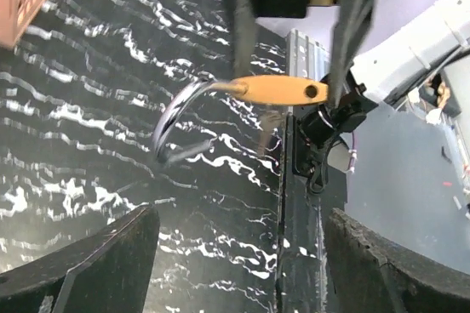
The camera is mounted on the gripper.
[request] Are my finger tips less than 60 millimetres off from the padlock seen at (282, 90)? (yes/no)
[reply] no
